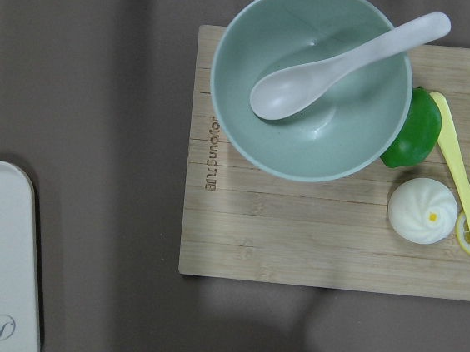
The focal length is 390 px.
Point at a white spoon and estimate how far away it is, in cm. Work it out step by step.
Position in the image: (293, 87)
Opposite edges: (251, 106), (450, 26)
Span in pixels = sqrt((450 - 251)**2 + (106 - 26)**2) = 214 px
Actual span ~ 14.8 cm
Distance from the camera = focal length * actual span / span in pixels = 390 * 14.8 / 214 = 27.0 cm
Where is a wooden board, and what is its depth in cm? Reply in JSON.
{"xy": [256, 226], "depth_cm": 36.6}
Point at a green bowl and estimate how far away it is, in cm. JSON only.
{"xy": [295, 25], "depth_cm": 29.4}
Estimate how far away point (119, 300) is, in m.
0.387
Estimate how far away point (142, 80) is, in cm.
37.9
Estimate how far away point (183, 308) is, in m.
0.385
